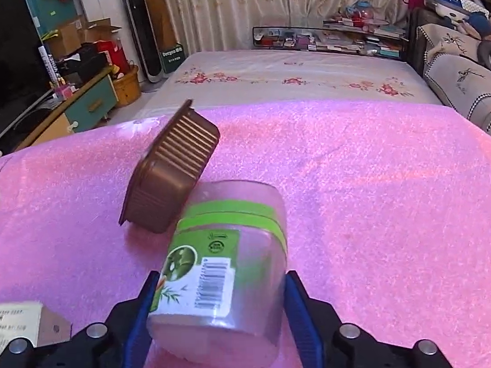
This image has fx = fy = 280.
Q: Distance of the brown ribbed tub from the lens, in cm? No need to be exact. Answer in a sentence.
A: The brown ribbed tub lies at roughly 13 centimetres from the camera.
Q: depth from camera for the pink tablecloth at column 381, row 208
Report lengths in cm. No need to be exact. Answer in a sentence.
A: From the look of it, the pink tablecloth is 16 centimetres from the camera.
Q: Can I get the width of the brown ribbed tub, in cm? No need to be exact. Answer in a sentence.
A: Measured across, the brown ribbed tub comes to 3 centimetres.
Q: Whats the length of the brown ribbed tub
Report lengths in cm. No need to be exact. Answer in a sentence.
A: The estimate for the length of the brown ribbed tub is 7 centimetres.
